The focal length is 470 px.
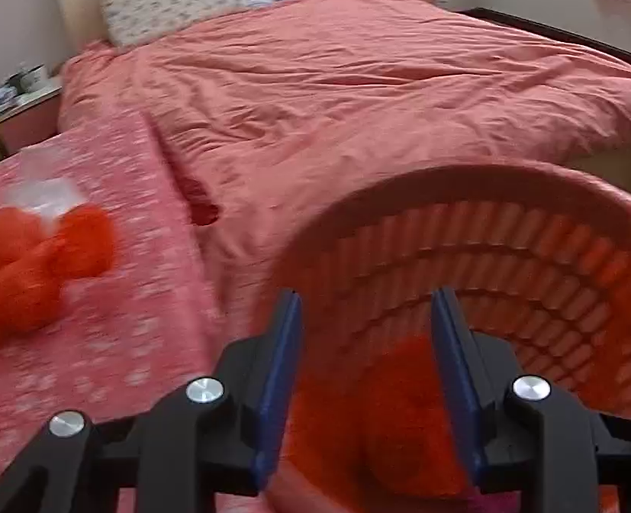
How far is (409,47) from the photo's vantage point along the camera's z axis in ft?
4.121

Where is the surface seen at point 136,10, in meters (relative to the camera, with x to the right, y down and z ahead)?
(-0.870, -1.100, 1.850)

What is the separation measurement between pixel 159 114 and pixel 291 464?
108.0 cm

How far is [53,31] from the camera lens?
1.960 m

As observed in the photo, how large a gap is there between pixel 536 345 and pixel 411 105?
65.6 centimetres

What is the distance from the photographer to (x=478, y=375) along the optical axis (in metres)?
0.085

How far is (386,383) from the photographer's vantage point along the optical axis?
0.408m

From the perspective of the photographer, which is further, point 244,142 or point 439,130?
point 244,142

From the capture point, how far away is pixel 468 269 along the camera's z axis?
380 mm

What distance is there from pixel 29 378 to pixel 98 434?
208mm

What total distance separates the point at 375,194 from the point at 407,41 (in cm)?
117.8

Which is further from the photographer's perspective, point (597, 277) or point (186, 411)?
point (597, 277)

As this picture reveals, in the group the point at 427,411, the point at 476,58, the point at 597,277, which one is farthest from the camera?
the point at 476,58

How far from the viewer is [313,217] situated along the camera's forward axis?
1.025 ft

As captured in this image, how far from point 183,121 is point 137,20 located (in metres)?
1.223

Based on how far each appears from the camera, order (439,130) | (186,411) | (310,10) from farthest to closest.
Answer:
(310,10)
(439,130)
(186,411)

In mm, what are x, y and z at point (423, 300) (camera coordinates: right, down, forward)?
(94, 39, 402)

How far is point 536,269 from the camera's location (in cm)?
34.8

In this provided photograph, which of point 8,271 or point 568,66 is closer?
point 8,271

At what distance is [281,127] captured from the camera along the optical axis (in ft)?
3.250

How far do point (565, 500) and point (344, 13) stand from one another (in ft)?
6.207

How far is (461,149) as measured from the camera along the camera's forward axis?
29.97 inches

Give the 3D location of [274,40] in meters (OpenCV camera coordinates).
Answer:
(-0.164, -0.775, 1.569)
